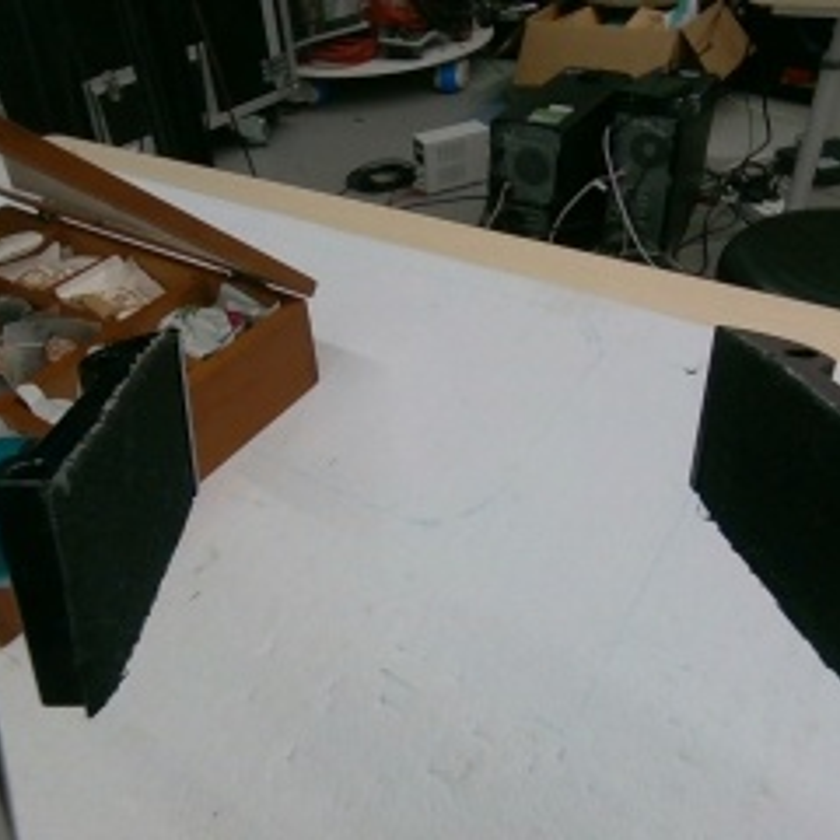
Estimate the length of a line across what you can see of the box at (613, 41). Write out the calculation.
Actual span ~ 68.6 cm
Edges: (524, 46), (744, 34)
Apparent span = sqrt((744 - 524)**2 + (46 - 34)**2) = 220 px
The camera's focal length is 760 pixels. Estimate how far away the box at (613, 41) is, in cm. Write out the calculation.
Distance from the camera = focal length * actual span / apparent span = 760 * 68.6 / 220 = 237.0 cm
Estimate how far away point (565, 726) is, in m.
0.249
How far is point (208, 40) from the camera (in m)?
2.247
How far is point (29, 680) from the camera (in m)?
0.280
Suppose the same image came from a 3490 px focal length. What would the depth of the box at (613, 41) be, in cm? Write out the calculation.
Distance from the camera = focal length * actual span / apparent span = 3490 * 68.6 / 220 = 1088.2 cm
